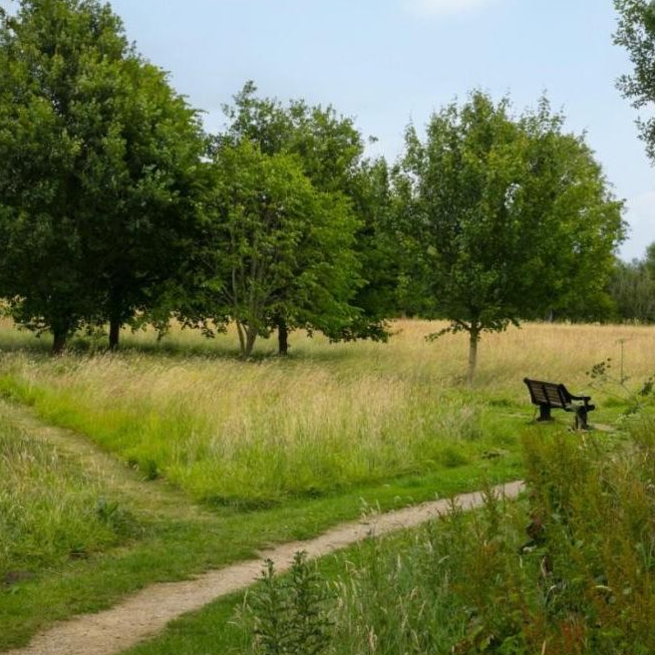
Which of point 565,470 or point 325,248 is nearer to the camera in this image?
point 565,470

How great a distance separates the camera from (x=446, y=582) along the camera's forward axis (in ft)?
19.4

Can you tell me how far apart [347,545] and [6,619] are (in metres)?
3.44

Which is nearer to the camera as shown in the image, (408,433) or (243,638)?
(243,638)

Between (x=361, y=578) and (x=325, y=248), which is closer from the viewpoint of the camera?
(x=361, y=578)

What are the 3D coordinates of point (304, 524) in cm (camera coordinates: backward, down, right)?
(-996, 220, -26)

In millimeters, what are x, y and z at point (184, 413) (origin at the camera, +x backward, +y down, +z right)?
(-14421, 1386, -2306)

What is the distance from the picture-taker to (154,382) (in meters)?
16.4

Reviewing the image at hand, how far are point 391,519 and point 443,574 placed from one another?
3.74m

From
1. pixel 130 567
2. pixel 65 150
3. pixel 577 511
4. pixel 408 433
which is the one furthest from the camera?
pixel 65 150

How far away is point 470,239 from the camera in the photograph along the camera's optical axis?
21.9 meters

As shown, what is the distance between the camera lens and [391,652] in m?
5.24

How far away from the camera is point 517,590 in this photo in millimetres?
5004

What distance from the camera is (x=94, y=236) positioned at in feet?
77.6

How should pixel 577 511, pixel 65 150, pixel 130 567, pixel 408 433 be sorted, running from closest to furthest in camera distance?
pixel 577 511 < pixel 130 567 < pixel 408 433 < pixel 65 150

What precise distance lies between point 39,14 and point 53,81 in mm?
1990

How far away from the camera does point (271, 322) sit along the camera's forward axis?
88.7 feet

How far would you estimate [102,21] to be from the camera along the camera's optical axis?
84.9 feet

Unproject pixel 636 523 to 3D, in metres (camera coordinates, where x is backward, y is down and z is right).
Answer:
(-5.48, 1.19, 1.88)

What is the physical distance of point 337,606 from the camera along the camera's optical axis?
5.93 m

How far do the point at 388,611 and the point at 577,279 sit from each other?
21515 millimetres

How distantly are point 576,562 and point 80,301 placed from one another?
20.4 meters

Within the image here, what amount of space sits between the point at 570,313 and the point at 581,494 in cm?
6301
